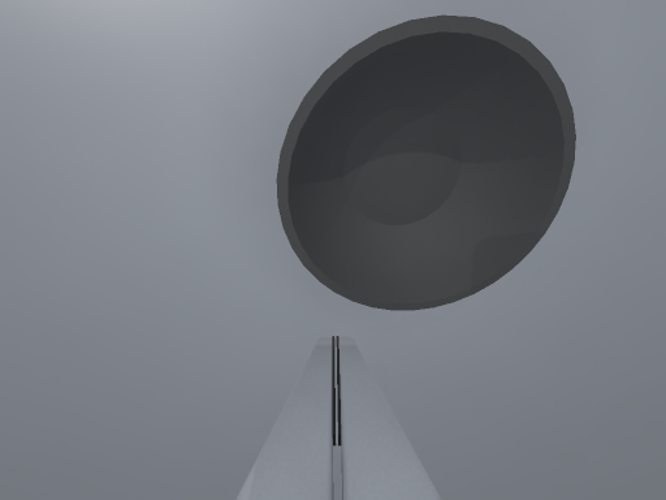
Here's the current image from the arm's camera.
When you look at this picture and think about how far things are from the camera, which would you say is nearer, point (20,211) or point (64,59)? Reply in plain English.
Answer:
Point (64,59) is the nearer one.
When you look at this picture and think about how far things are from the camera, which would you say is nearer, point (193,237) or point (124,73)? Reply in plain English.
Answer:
Point (124,73) is the nearer one.
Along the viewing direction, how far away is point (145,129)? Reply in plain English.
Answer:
The camera is 4.1 inches from point (145,129).
